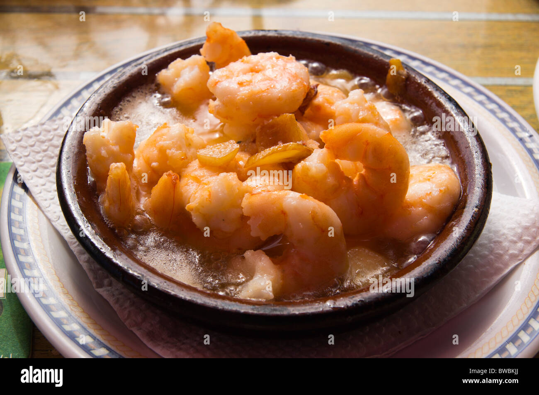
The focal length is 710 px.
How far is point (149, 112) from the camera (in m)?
0.313
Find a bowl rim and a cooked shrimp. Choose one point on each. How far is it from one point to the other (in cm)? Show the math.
Bowl rim: at (273, 308), depth ≈ 22.5 cm
Cooked shrimp: at (365, 183), depth ≈ 25.3 cm
Difference in the image plane ≈ 5.2 cm
Depth difference = 25.3 - 22.5 = 2.8 cm
Straight-line distance = sqrt(difference in the image plane^2 + depth difference^2) = sqrt(5.2^2 + 2.8^2) = 5.9 cm
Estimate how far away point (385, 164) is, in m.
0.246
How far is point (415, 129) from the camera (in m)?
0.306
